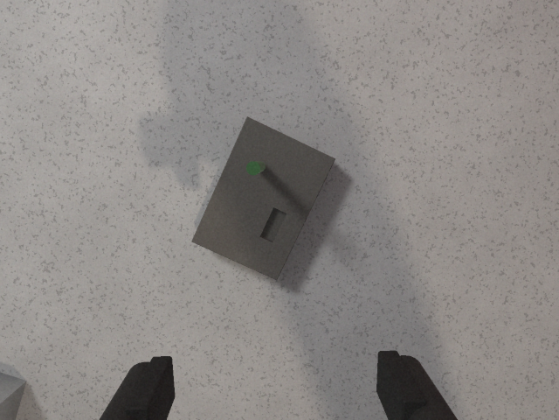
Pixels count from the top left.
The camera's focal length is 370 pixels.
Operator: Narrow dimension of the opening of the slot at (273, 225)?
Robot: ~0.009 m.
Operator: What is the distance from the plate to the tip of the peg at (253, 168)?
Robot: ~0.062 m.
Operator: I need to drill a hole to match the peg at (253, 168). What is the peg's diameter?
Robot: ~0.007 m.
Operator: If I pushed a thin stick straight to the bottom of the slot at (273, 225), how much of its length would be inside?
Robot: ~0.005 m.
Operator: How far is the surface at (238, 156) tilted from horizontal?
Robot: ~0°.
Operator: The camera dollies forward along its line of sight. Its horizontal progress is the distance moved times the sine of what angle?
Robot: ~8°.
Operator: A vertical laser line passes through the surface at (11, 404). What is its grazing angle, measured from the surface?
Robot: ~0°.
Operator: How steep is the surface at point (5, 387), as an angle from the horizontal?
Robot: ~90°.
